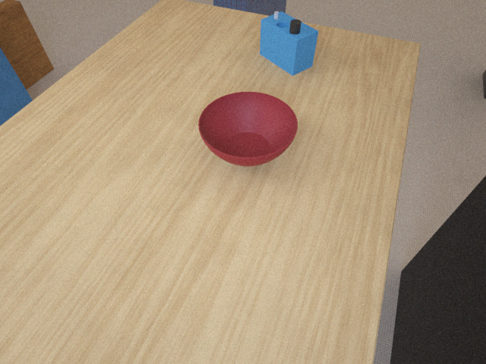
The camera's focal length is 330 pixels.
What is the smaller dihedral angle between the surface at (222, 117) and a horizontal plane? around 56 degrees
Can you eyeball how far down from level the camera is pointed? around 51 degrees
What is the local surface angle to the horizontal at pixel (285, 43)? around 90 degrees
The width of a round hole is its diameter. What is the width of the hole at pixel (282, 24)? around 0.9 inches
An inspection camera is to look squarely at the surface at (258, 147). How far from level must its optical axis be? around 90 degrees
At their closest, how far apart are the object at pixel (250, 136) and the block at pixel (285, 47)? around 5.3 inches
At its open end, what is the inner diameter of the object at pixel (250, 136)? around 5.1 inches
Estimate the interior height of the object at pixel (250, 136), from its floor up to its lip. around 2.0 inches
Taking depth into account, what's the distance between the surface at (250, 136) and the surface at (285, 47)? around 7.7 inches
